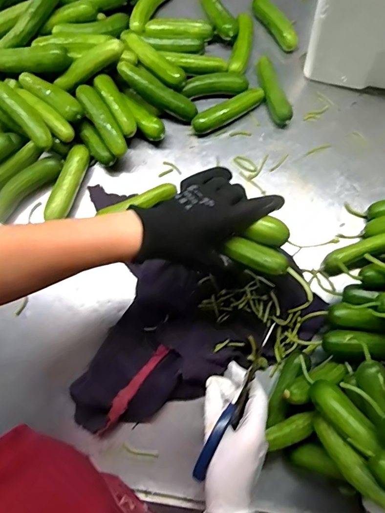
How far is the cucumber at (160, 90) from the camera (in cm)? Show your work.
Edge pixels: (116, 65), (193, 117)
True span ~ 13.9 cm
Span in the image = sqrt((193 - 116)**2 + (117 - 65)**2) = 93 px
Focal length ~ 380 px
Distance from the camera = focal length * true span / span in the image = 380 * 13.9 / 93 = 56.8 cm
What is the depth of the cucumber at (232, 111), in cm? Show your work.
Edge pixels: (191, 129), (264, 93)
True span ~ 12.6 cm
Span in the image = sqrt((264 - 191)**2 + (129 - 93)**2) = 81 px
Distance from the camera = focal length * true span / span in the image = 380 * 12.6 / 81 = 59.1 cm
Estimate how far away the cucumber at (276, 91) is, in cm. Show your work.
Edge pixels: (258, 61), (287, 124)
True span ~ 10.9 cm
Span in the image = sqrt((287 - 258)**2 + (124 - 61)**2) = 69 px
Distance from the camera = focal length * true span / span in the image = 380 * 10.9 / 69 = 60.0 cm
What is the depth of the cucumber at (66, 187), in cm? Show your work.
Edge pixels: (83, 144), (52, 220)
True span ~ 11.9 cm
Span in the image = sqrt((83 - 52)**2 + (220 - 144)**2) = 82 px
Distance from the camera = focal length * true span / span in the image = 380 * 11.9 / 82 = 55.1 cm
